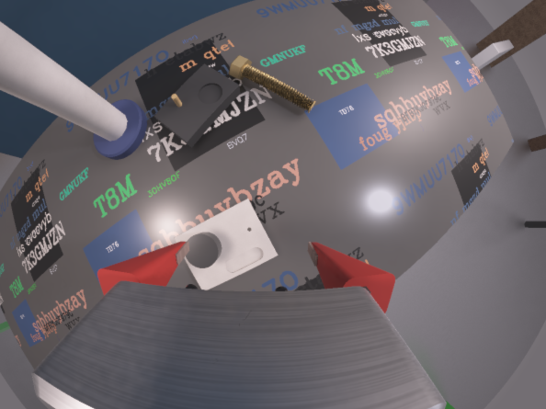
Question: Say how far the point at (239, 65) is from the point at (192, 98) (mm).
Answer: about 76 millimetres

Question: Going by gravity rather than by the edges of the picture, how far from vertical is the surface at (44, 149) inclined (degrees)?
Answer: about 90 deg

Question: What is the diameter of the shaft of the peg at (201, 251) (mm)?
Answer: about 39 millimetres

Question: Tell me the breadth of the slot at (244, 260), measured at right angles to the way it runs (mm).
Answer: about 17 millimetres

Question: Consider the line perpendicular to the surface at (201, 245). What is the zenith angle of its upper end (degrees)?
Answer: about 0 deg

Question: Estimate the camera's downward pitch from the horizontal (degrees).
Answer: about 85 deg

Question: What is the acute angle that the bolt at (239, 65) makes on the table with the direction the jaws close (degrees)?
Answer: about 32 deg

